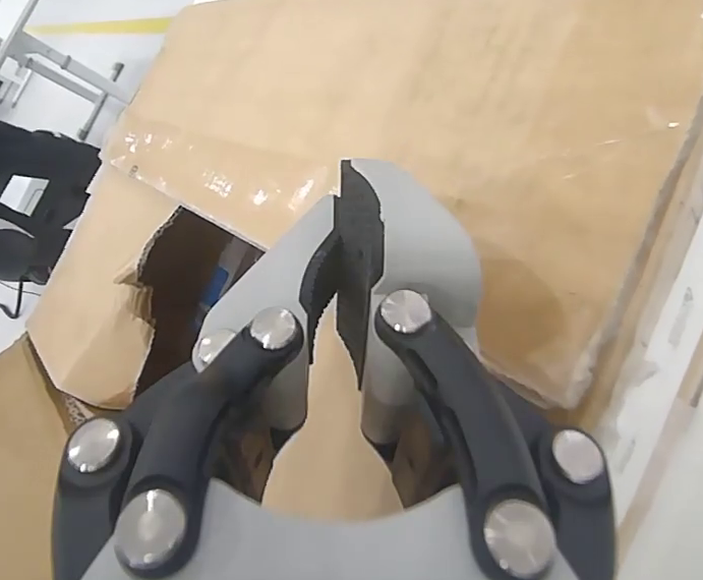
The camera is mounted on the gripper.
Operator: What's the length of the vector from point 83,330 to point 122,222, in mm?
Robot: 57 mm
Operator: Need the closer of point 572,265 and point 122,222 to the camera.
Robot: Point 572,265
Operator: Depth-wise, how much farther is point 262,226 than point 584,106, in mm?
Robot: 54 mm
Operator: Is point 315,232 less than 200 mm from the camera? Reply YES or NO.
Robot: YES
Operator: Tell me how far into the scene point 344,246 sits, measured from the camera. Measure in mm.
Robot: 111 mm
Operator: What's the spatial distance between point 344,246 and point 572,265, in mm?
Robot: 50 mm
Operator: Compute the norm of the vector from point 584,106 to point 262,226. Measure in mm.
Robot: 102 mm
Operator: Can you tell how far point 83,330 is from the camera, in mm?
Robot: 245 mm
